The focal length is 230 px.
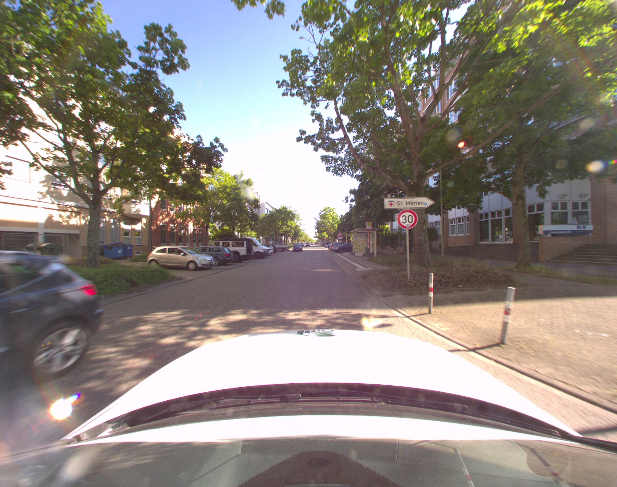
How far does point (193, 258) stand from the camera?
13979 millimetres

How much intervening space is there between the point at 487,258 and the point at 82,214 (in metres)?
30.4

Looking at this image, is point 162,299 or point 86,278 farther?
point 162,299

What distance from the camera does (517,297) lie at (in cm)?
557

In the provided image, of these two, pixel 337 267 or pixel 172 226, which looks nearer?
pixel 337 267

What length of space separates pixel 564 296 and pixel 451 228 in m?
27.1

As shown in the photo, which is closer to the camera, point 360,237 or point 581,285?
point 581,285

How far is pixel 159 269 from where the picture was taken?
32.0ft

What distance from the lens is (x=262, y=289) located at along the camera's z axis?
773cm

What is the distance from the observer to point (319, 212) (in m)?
68.2

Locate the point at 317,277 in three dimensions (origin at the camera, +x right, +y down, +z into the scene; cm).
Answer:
(19, 158, 1033)

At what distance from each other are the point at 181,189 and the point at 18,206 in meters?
11.9

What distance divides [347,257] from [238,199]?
14.8 meters

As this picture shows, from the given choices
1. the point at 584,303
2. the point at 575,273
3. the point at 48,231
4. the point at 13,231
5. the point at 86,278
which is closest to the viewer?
the point at 86,278

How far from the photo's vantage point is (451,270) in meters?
7.50

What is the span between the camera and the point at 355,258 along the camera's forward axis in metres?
18.8

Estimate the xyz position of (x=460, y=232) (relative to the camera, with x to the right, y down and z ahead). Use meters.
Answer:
(17.84, -1.17, 27.92)

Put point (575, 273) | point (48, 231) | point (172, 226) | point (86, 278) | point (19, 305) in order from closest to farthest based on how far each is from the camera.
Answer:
point (19, 305) → point (86, 278) → point (575, 273) → point (48, 231) → point (172, 226)

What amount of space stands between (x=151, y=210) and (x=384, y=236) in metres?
33.9

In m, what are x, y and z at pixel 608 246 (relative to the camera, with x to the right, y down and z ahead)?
(15.40, 0.22, 12.02)

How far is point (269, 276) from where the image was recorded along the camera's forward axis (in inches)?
422

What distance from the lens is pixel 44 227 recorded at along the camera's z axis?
15.6 metres

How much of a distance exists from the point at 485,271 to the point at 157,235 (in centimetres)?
3011
